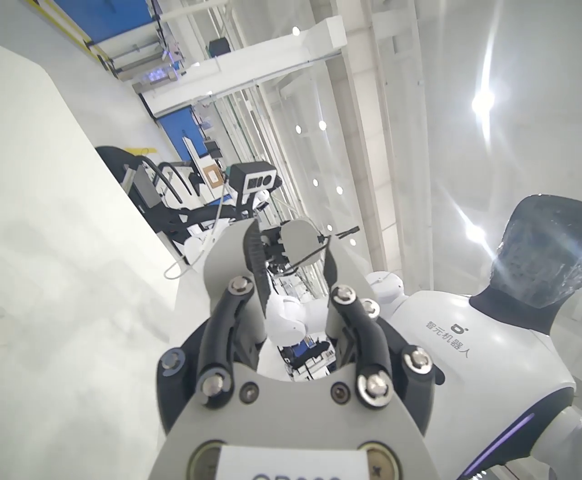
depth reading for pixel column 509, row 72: 7.4 feet.
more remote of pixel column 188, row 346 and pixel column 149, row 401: Pixel column 149, row 401.
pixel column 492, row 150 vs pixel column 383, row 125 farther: Pixel column 383, row 125.
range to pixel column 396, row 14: 9.9 feet.
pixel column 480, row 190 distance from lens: 10.4 feet.
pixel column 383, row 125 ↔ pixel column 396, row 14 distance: 5.4 feet.
